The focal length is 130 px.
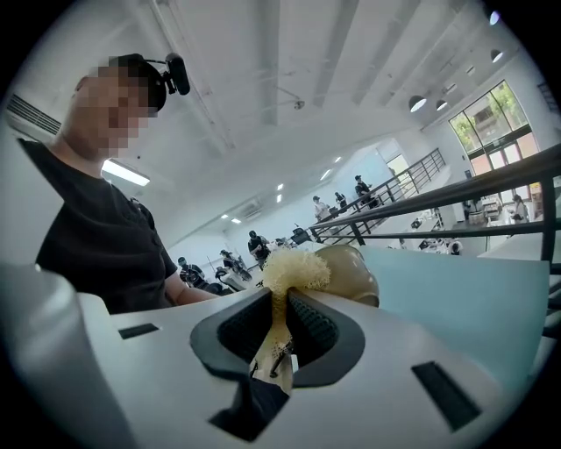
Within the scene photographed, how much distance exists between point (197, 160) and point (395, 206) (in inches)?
137.15

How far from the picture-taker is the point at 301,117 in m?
2.981

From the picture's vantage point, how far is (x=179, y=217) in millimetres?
2657

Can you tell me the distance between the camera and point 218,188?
277.4cm

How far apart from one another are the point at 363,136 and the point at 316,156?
1873 mm

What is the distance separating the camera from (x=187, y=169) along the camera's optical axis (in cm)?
258.9

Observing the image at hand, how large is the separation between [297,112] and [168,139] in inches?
118.85

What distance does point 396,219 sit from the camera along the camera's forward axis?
297.4 centimetres

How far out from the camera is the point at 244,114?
220.7 centimetres

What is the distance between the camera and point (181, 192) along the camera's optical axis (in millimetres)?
2668

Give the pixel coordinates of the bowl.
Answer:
(358, 268)

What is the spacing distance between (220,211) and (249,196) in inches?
28.40

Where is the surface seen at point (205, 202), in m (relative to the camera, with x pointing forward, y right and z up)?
(2.733, -1.660, 0.467)

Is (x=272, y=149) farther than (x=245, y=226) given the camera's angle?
No

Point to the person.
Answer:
(95,229)

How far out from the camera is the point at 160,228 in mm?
2597

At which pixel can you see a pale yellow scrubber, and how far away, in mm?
(294, 268), 98 mm

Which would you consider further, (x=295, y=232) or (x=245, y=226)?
(x=245, y=226)

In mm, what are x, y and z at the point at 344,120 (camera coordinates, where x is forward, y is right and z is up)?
(3099, 1963, 3049)
